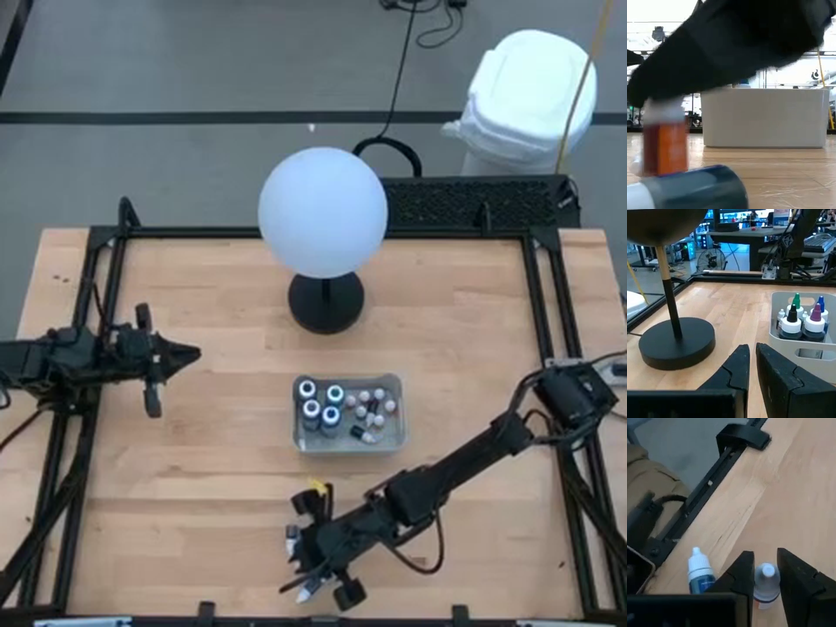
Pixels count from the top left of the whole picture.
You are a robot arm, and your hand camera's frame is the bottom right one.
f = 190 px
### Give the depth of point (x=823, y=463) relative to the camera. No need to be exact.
7 inches.

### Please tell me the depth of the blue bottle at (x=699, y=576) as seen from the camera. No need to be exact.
5 inches.

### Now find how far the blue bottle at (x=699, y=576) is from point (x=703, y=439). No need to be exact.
56 inches.

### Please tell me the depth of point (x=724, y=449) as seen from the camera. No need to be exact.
9 inches.

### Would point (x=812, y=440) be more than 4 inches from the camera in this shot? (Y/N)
Y.

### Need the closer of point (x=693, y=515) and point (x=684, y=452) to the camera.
Point (x=693, y=515).

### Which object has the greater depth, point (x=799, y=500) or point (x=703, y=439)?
Point (x=703, y=439).

